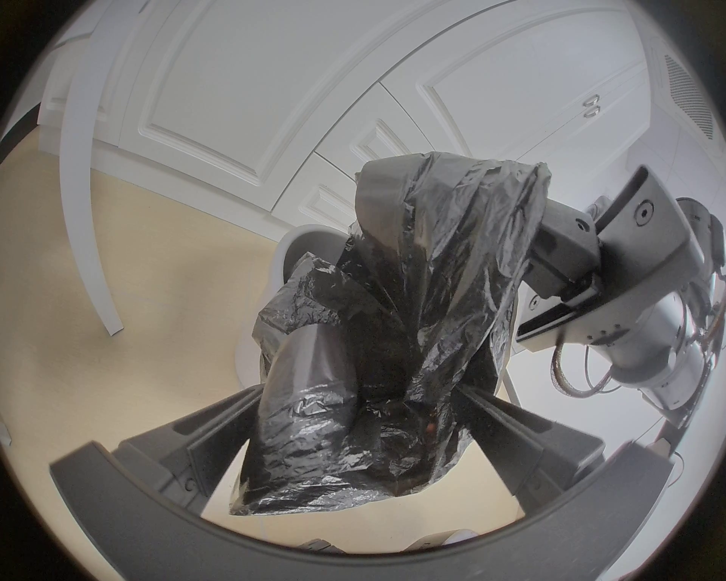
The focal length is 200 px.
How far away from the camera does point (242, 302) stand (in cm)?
35.4

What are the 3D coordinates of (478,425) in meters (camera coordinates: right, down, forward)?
(0.050, 0.057, 0.066)

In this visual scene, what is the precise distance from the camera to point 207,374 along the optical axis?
242mm

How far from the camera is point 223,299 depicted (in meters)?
0.327

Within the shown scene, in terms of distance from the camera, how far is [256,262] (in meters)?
0.430

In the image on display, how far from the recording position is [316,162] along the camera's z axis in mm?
356

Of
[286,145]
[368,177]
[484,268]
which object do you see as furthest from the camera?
[286,145]

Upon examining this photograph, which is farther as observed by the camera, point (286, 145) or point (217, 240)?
point (217, 240)

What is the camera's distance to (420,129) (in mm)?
331

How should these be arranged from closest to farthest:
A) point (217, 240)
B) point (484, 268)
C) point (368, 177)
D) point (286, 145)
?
point (484, 268), point (368, 177), point (286, 145), point (217, 240)

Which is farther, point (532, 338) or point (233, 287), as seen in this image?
point (233, 287)

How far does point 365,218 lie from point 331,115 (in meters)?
0.351

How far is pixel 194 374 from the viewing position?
0.227 m

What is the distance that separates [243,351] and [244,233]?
0.331 m

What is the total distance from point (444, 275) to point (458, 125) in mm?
483

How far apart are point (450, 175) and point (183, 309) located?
1.300 feet

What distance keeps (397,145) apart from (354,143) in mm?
95

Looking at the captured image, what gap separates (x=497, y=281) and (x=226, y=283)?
430 mm

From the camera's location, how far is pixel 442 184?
0.222ft

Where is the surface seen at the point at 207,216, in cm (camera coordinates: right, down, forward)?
(-37.2, -17.9, 37.6)

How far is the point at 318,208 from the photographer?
45.6cm

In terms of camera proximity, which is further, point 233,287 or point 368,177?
point 233,287

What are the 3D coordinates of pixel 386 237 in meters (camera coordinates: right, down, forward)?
(0.011, -0.024, 0.087)
